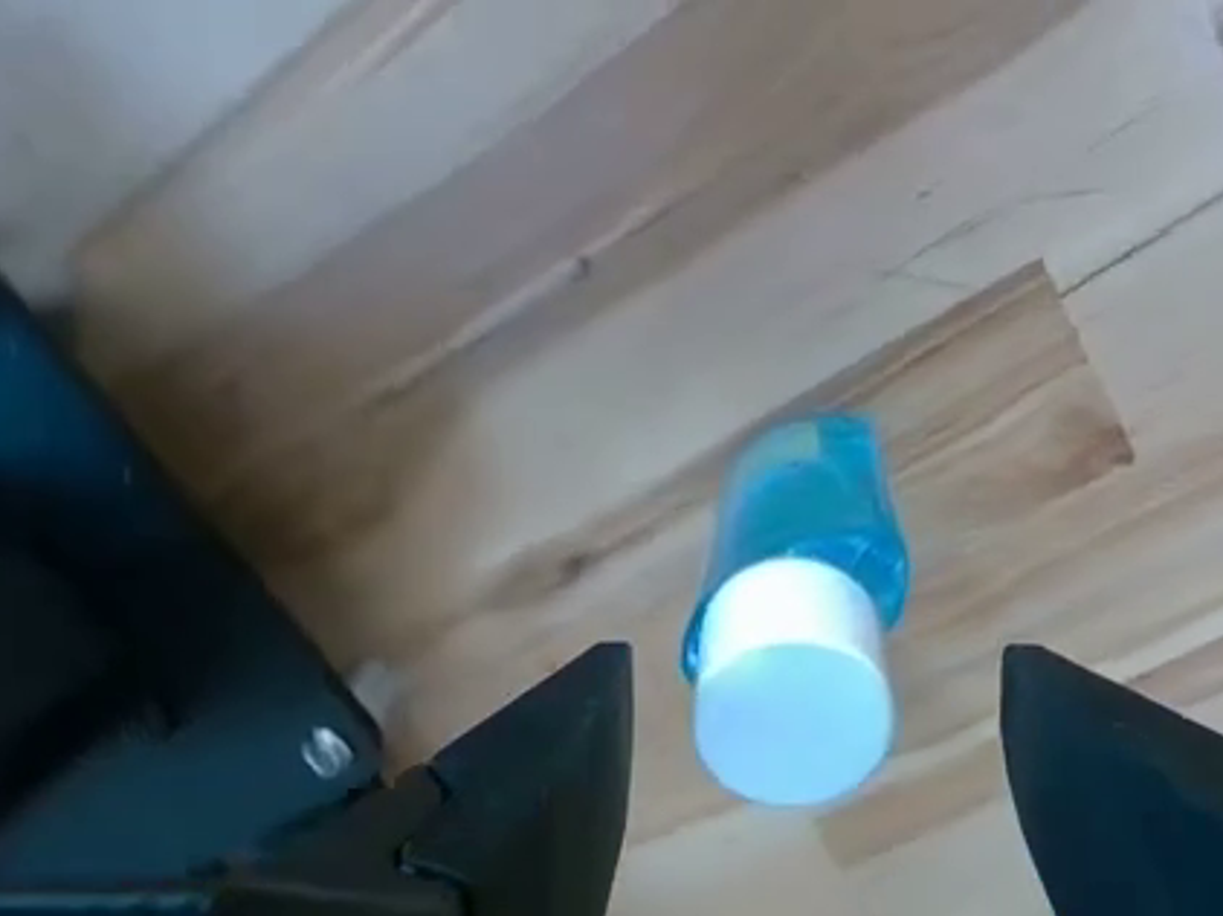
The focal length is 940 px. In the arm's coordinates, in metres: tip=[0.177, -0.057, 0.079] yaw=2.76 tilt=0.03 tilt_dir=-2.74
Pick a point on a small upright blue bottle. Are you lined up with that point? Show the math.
Small upright blue bottle: at (801, 581)
Where the gripper would land: (811, 693)
Error right in the image ≈ -0.001 m
Error up in the image ≈ 0.013 m
Image right, in the arm's axes = (cos(yaw), sin(yaw)) = (cos(2.76), sin(2.76)) = (-0.928, 0.372)
Image up, in the arm's axes = (-sin(yaw), cos(yaw)) = (-0.372, -0.928)
Move = error right × image right + error up × image up = -0.001 × (-0.928, 0.372) + 0.013 × (-0.372, -0.928) = (-0.004, -0.012) m
Target = tip + move = (0.177, -0.057) + (-0.004, -0.012) = (0.173, -0.069) m
Length of the move = √((-0.004)² + (-0.012)²) = 0.013 m
Lined up (within 0.02 m)? 0.013 < 0.02, so yes
